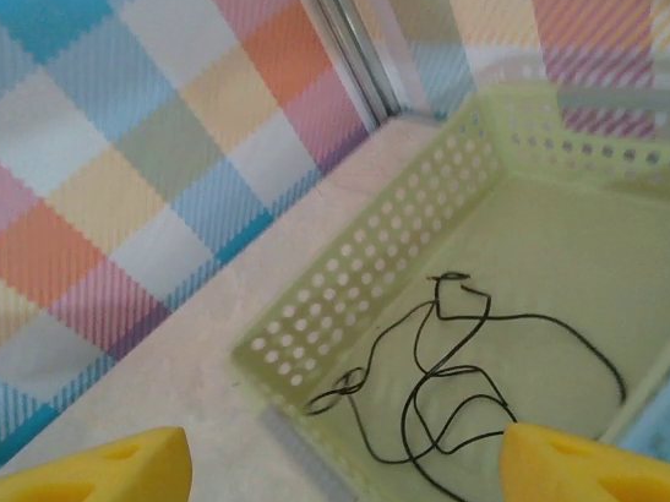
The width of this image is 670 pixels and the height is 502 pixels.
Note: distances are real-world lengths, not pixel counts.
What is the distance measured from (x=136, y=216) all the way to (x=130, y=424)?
22.4 centimetres

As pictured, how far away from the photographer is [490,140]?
0.39m

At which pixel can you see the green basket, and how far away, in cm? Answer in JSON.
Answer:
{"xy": [353, 305], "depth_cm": 35.9}

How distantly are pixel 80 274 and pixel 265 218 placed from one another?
8.81 inches

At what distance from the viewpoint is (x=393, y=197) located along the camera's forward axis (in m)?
0.35

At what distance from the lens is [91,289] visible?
535 millimetres

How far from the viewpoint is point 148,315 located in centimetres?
58.1

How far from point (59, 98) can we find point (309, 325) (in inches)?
13.24

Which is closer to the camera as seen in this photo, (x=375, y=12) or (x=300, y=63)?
(x=375, y=12)

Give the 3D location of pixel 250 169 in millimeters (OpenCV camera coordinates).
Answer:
(-103, -98, 588)

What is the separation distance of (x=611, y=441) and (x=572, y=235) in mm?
199

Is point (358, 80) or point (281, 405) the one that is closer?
point (281, 405)

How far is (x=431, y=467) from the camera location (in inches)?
10.91

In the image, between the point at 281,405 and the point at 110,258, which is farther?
the point at 110,258

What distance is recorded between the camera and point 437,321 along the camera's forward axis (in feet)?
1.14

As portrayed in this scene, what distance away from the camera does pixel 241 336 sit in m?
0.31

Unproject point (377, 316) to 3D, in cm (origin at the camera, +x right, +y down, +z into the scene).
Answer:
(3.3, 5.1, 37.5)

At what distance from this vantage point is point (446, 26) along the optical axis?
459 millimetres
